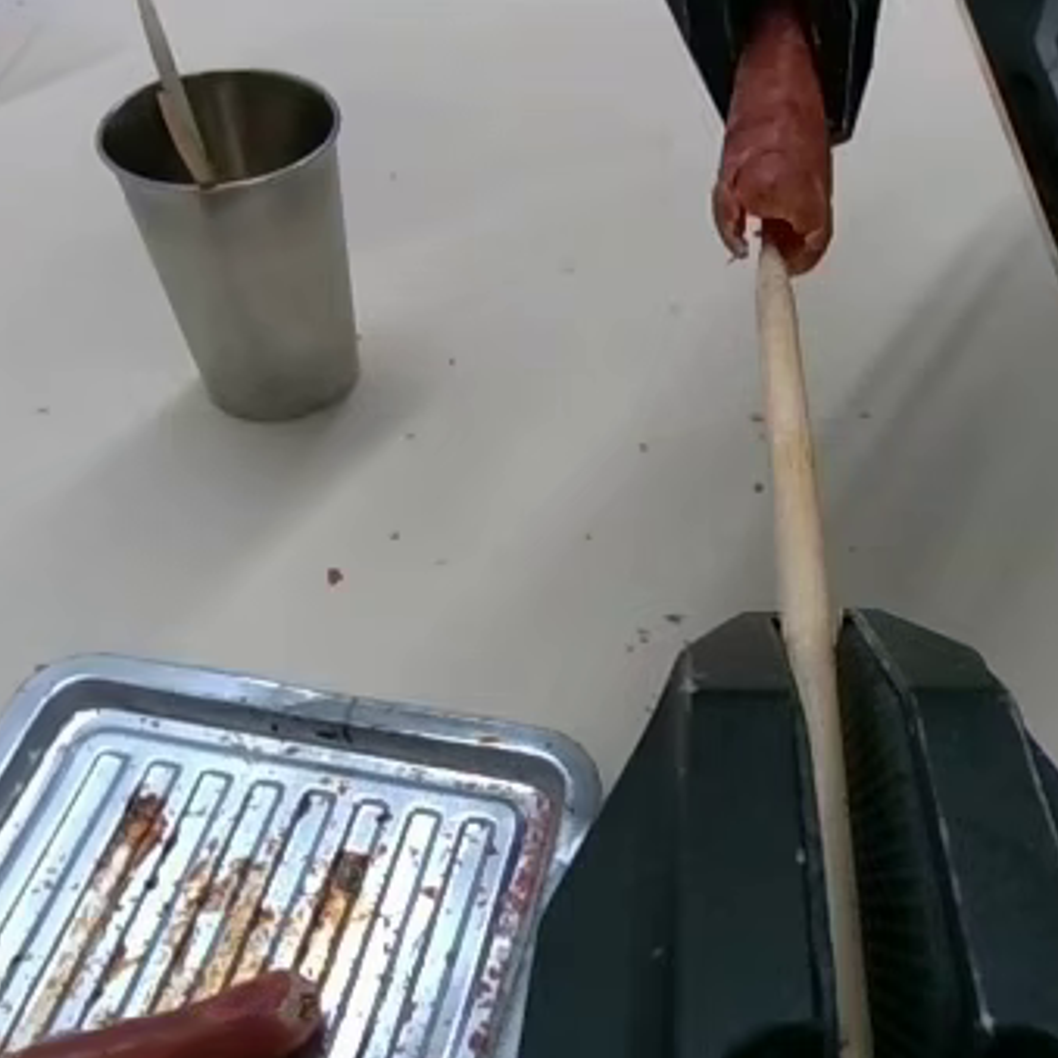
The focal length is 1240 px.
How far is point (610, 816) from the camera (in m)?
0.072
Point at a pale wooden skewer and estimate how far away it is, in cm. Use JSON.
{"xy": [809, 622], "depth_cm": 9.6}
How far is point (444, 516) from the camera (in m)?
0.358
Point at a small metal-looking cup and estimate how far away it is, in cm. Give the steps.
Position in the image: (248, 254)
Opposite edges: (193, 75), (338, 397)
Apparent size = √((338 − 193)² + (397 − 75)²) = 353 px
Real size ≈ 9.9 cm
Distance = focal length × real size ÷ apparent size = 1240 × 9.9 ÷ 353 = 34.8 cm
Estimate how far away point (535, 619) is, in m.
0.332
